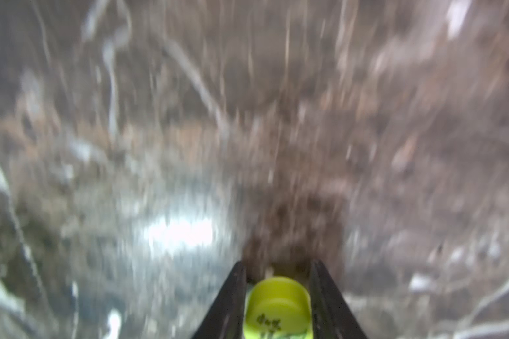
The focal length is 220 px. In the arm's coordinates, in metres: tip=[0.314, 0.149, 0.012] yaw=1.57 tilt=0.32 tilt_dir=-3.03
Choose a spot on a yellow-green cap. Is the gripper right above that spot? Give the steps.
Yellow-green cap: pixel (277, 312)
Where the gripper would land: (278, 274)
Offset right in the picture: about 0.000 m
Offset up in the picture: about -0.005 m
Picture right, in the arm's axes = (cos(yaw), sin(yaw)) = (cos(1.57), sin(1.57)) = (0.001, 1.000)
Picture up, in the arm's axes = (-sin(yaw), cos(yaw)) = (-1.000, 0.001)
Move = offset right * picture right + offset up * picture up = 0.000 * (0.001, 1.000) + (-0.005) * (-1.000, 0.001) = (0.005, 0.000) m
New position = tip + move = (0.314, 0.149) + (0.005, 0.000) = (0.319, 0.149) m
Distance to move = sqrt(0.005^2 + 0.000^2) = 0.005 m
Lined up (within 0.02 m)? 0.005 < 0.02, so yes
